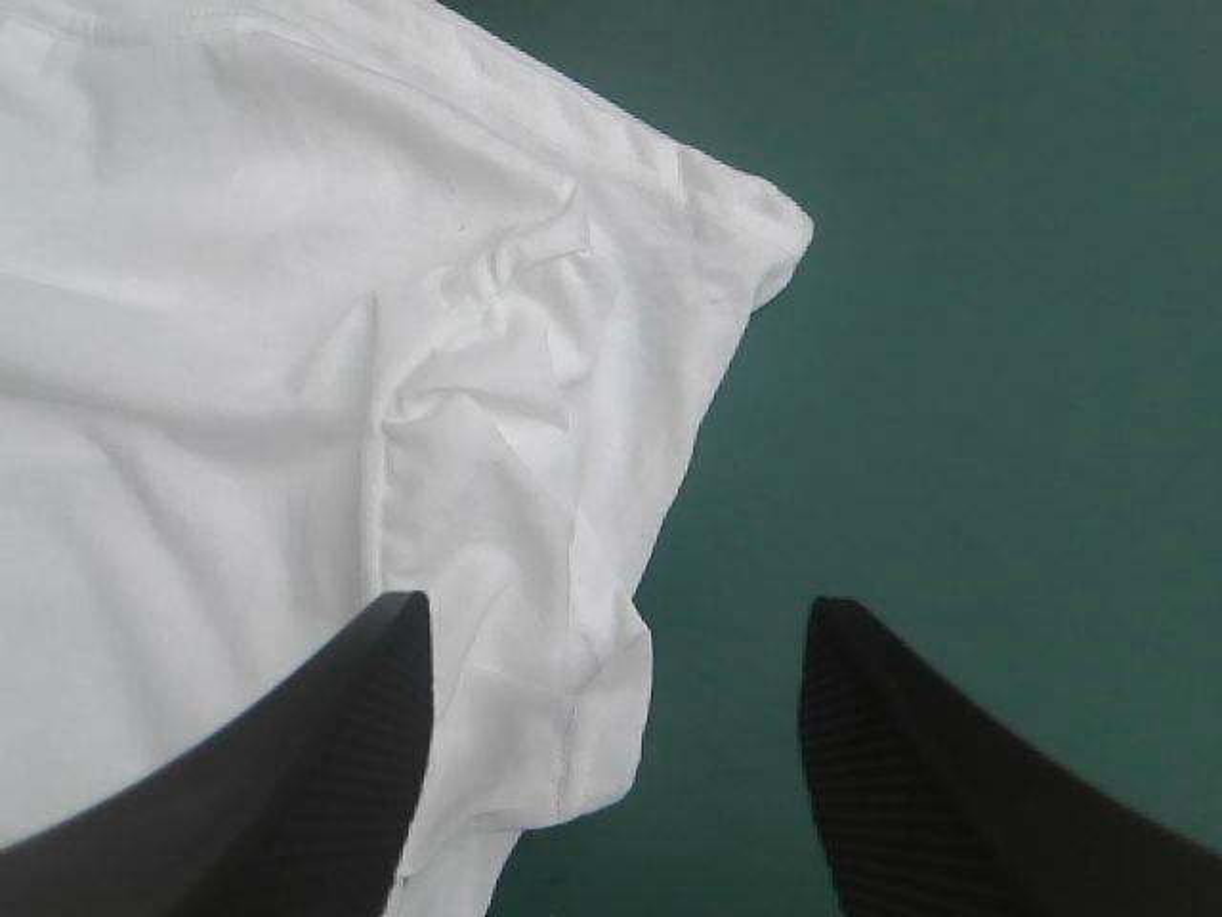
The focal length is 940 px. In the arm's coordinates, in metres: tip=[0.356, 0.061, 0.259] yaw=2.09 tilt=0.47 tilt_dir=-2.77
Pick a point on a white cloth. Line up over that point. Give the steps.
White cloth: pixel (375, 314)
Going straight down, the gripper lands at: (571, 576)
Gap right in the picture: about -0.060 m
Gap up in the picture: about 0.076 m
Picture right, in the arm's axes = (cos(yaw), sin(yaw)) = (cos(2.09), sin(2.09)) = (-0.496, 0.868)
Picture up, in the arm's axes = (-sin(yaw), cos(yaw)) = (-0.868, -0.496)
Move = gap right * picture right + gap up * picture up = -0.060 * (-0.496, 0.868) + 0.076 * (-0.868, -0.496) = (-0.036, -0.090) m
New position = tip + move = (0.356, 0.061) + (-0.036, -0.090) = (0.320, -0.029) m
Distance to move = sqrt((-0.036)^2 + (-0.090)^2) = 0.097 m
Lined up to begin with (within 0.02 m)? 0.097 >= 0.02, so no
